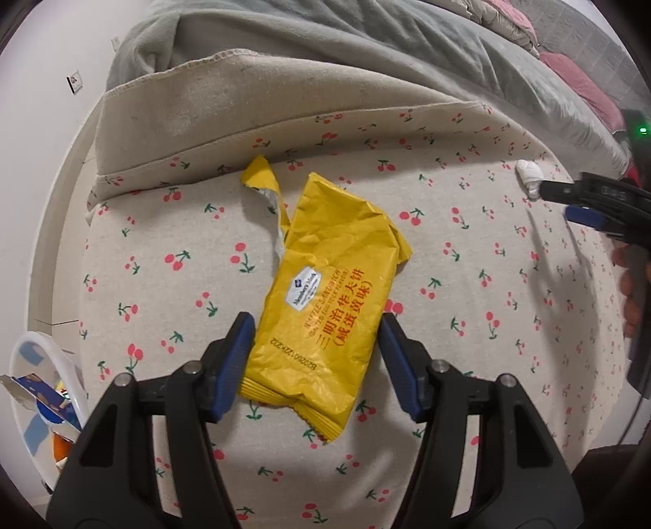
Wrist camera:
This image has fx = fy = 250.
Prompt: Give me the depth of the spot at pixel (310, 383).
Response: 10.2 cm

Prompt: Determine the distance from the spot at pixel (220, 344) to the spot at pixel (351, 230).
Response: 8.2 cm

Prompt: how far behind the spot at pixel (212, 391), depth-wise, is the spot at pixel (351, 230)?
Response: 6.0 cm

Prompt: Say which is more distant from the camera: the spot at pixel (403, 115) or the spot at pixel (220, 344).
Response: The spot at pixel (403, 115)

